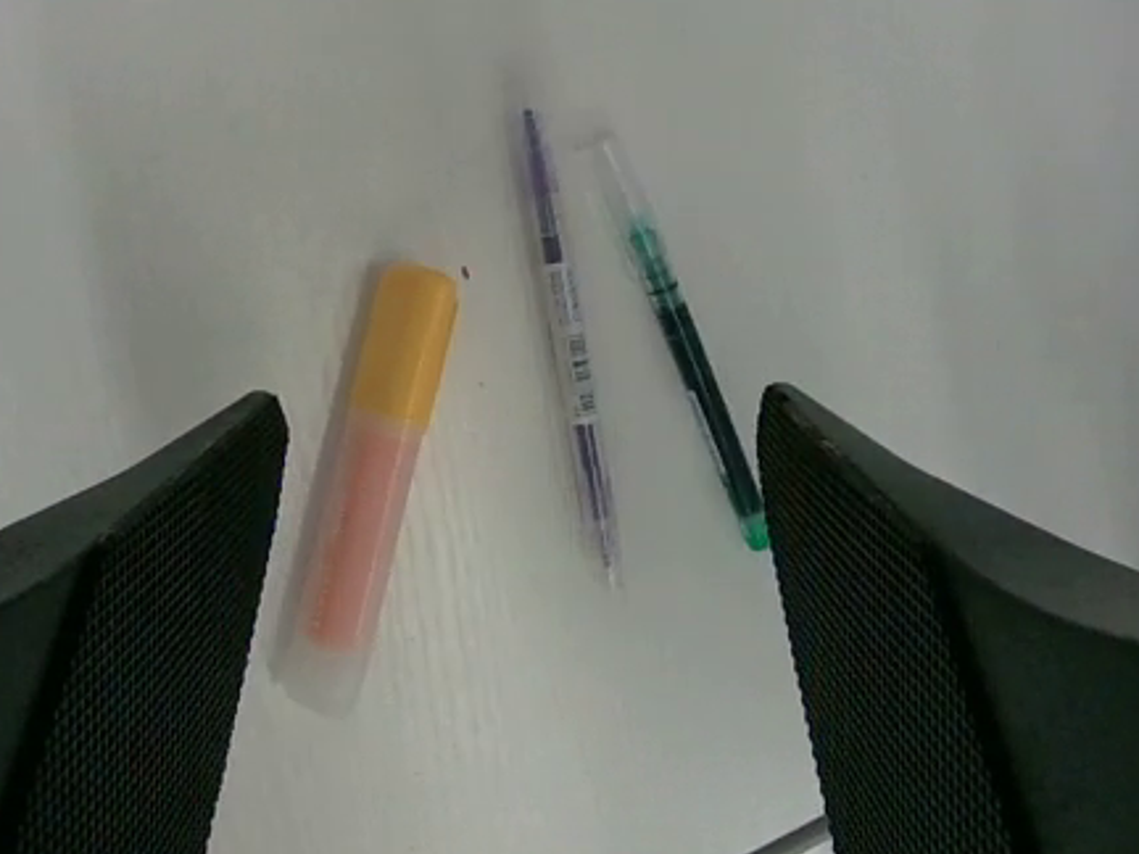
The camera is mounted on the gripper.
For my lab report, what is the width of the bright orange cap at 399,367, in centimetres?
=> 2.1 centimetres
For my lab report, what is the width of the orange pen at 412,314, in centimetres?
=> 2.3 centimetres
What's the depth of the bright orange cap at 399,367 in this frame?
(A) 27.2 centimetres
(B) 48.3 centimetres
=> (A)
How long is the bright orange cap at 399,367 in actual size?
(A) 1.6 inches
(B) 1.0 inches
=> (A)
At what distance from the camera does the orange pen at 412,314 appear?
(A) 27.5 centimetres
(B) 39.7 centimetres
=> (A)
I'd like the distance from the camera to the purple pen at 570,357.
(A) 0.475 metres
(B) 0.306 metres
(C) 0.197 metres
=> (B)
